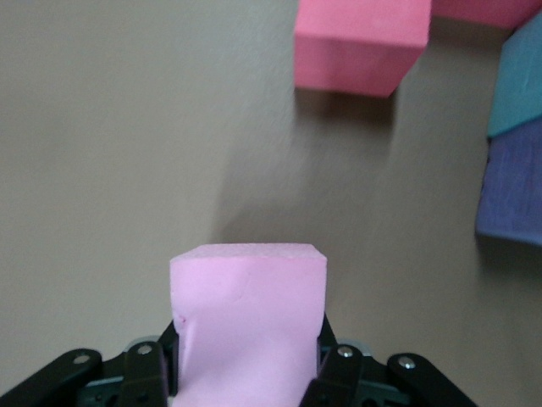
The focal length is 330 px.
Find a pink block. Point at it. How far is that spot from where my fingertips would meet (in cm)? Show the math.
Where the fingertips would meet: at (253, 331), depth: about 16.4 cm
Pink block: at (247, 301), depth: about 12.1 cm
Ahead = object depth - fingertip depth = 12.1 - 16.4 = -4.3 cm
Right of the fingertips: about 0.1 cm
Down from the fingertips: about -2.7 cm
Distance = sqrt(ahead^2 + right^2 + down^2) = sqrt((-4.3)^2 + 0.1^2 + (-2.7)^2) = 5.1 cm
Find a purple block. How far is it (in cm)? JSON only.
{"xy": [511, 203], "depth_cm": 16.7}
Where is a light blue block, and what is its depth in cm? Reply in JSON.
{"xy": [518, 88], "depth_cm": 17.6}
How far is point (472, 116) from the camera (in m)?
0.197
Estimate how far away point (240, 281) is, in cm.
12.1
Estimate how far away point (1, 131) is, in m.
0.211
